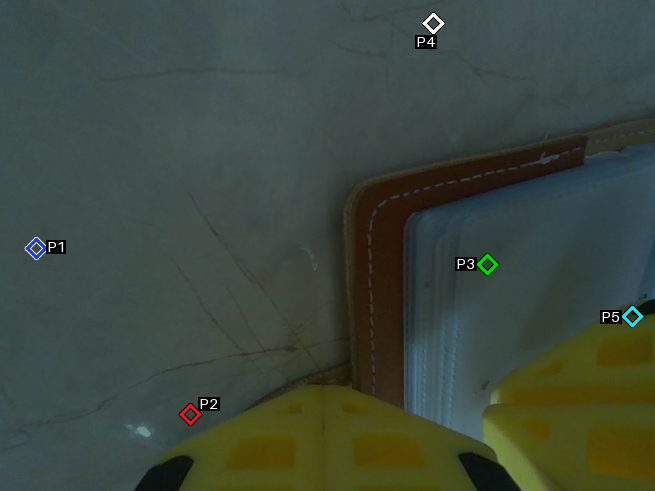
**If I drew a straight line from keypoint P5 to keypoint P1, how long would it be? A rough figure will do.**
0.11 meters

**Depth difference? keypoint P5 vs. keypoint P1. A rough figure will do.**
0.03 meters

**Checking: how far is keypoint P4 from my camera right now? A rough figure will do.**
0.07 meters

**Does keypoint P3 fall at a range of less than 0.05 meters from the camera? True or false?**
false

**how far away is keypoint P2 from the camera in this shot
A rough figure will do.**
0.08 meters

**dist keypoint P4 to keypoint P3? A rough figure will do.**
0.05 meters

